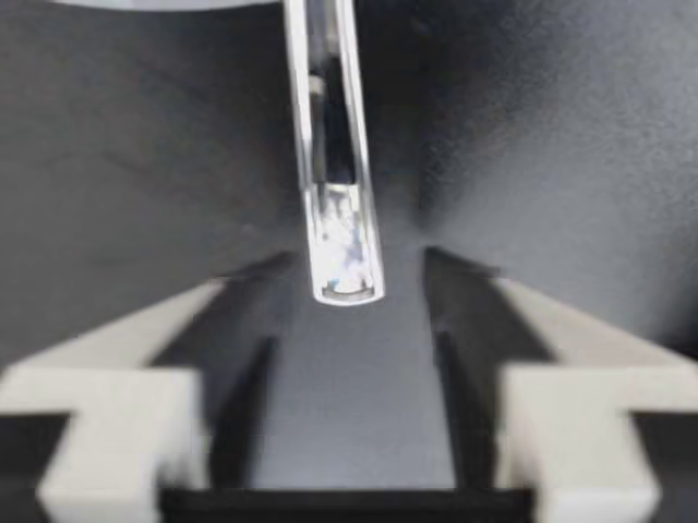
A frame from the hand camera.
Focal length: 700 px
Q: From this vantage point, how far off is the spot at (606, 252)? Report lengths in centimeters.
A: 16.8
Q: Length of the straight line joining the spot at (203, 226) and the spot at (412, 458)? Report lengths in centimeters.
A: 10.0
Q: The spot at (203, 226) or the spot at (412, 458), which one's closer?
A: spot at (203, 226)
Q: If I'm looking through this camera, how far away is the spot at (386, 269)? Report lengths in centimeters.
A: 17.5
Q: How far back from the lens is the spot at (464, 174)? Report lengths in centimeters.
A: 15.8
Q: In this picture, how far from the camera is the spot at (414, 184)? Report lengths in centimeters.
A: 16.1
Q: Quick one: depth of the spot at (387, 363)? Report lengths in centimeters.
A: 19.4
